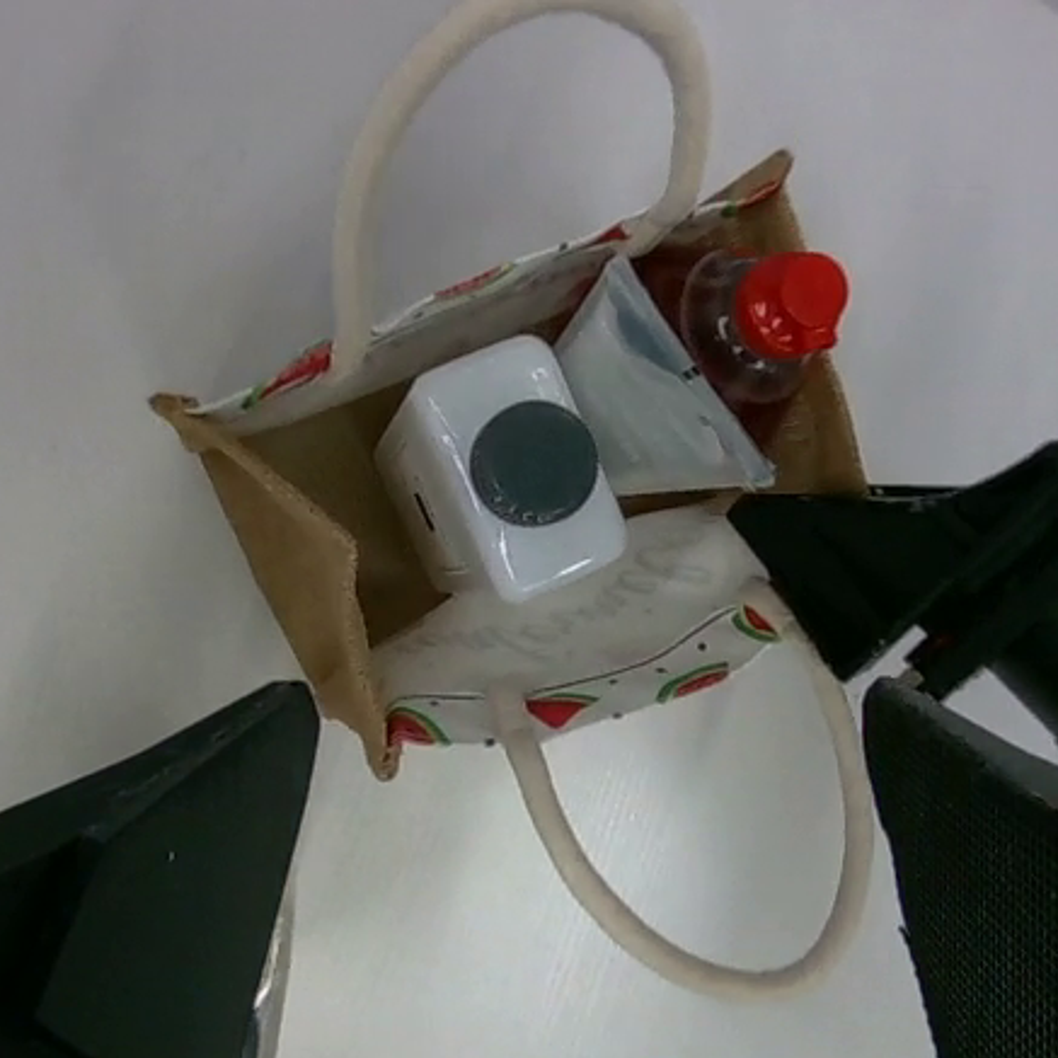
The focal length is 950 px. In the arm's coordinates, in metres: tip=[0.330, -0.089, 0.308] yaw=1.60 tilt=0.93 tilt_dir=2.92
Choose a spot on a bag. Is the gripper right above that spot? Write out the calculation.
Bag: pixel (407, 664)
Where the gripper would land: (406, 647)
Offset right in the image ≈ -0.002 m
Offset up in the image ≈ -0.005 m
Image right, in the arm's axes = (cos(yaw), sin(yaw)) = (cos(1.60), sin(1.60)) = (-0.029, 1.000)
Image up, in the arm's axes = (-sin(yaw), cos(yaw)) = (-1.000, -0.029)
Move = offset right * image right + offset up * image up = -0.002 * (-0.029, 1.000) + (-0.005) * (-1.000, -0.029) = (0.005, -0.002) m
Goal = tip + move = (0.330, -0.089) + (0.005, -0.002) = (0.335, -0.091) m
Distance to move = sqrt(0.005^2 + (-0.002)^2) = 0.005 m
Lined up (within 0.02 m)? 0.005 < 0.02, so yes
